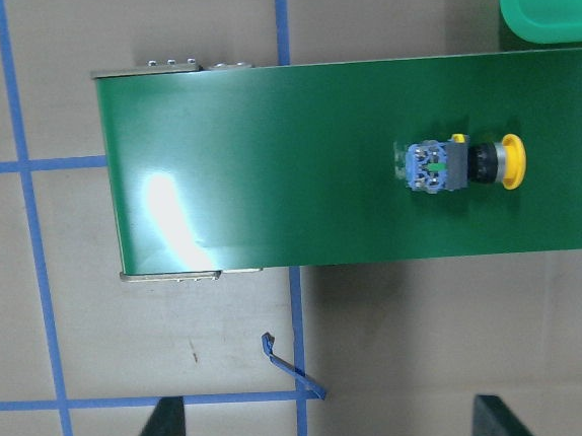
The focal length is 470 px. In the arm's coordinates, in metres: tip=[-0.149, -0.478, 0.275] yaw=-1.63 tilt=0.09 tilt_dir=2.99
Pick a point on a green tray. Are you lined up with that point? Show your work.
Green tray: pixel (542, 14)
Where the gripper would land: (312, 253)
Gap right in the image ≈ 0.198 m
Gap up in the image ≈ 0.188 m
Image right, in the arm's axes = (cos(yaw), sin(yaw)) = (cos(-1.63), sin(-1.63)) = (-0.059, -0.998)
Image up, in the arm's axes = (-sin(yaw), cos(yaw)) = (0.998, -0.059)
Move = gap right · image right + gap up · image up = 0.198 · (-0.059, -0.998) + 0.188 · (0.998, -0.059) = (0.176, -0.209) m
New position = tip + move = (-0.149, -0.478) + (0.176, -0.209) = (0.027, -0.687) m
Distance to move = √(0.176² + (-0.209)²) = 0.273 m
Lined up (within 0.02 m)? 0.273 ≥ 0.02, so no
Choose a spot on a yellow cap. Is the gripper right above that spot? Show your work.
Yellow cap: pixel (516, 154)
Where the gripper would land: (312, 253)
Gap right in the image ≈ 0.138 m
Gap up in the image ≈ 0.075 m
Image right, in the arm's axes = (cos(yaw), sin(yaw)) = (cos(-1.63), sin(-1.63)) = (-0.059, -0.998)
Image up, in the arm's axes = (-sin(yaw), cos(yaw)) = (0.998, -0.059)
Move = gap right · image right + gap up · image up = 0.138 · (-0.059, -0.998) + 0.075 · (0.998, -0.059) = (0.067, -0.142) m
New position = tip + move = (-0.149, -0.478) + (0.067, -0.142) = (-0.082, -0.620) m
Distance to move = √(0.067² + (-0.142)²) = 0.157 m
Lined up (within 0.02 m)? 0.157 ≥ 0.02, so no
